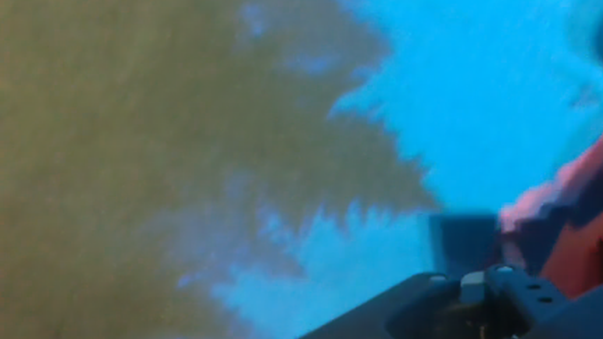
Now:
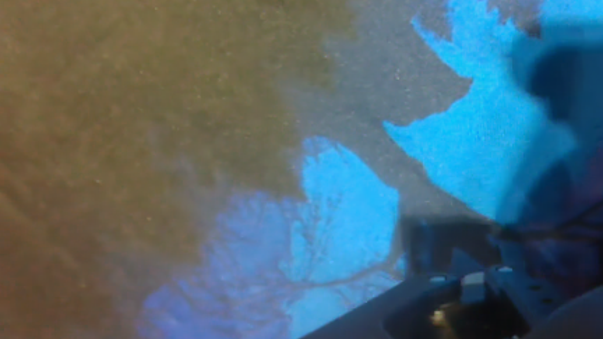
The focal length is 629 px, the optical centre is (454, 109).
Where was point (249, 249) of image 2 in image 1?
out of view
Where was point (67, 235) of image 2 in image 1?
out of view
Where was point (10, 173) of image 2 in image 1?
out of view
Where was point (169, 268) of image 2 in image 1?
out of view
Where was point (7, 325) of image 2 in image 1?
out of view
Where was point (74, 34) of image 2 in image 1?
out of view
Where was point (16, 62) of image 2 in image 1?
out of view
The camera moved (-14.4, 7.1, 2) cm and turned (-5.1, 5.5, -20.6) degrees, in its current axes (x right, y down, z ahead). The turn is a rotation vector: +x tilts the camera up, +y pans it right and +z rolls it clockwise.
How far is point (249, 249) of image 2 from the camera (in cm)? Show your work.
Match in image 1: out of view, so can't triangulate
Depth ≈ 24.3 cm
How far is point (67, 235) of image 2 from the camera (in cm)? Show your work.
Match in image 1: out of view, so can't triangulate
Depth ≈ 24.6 cm
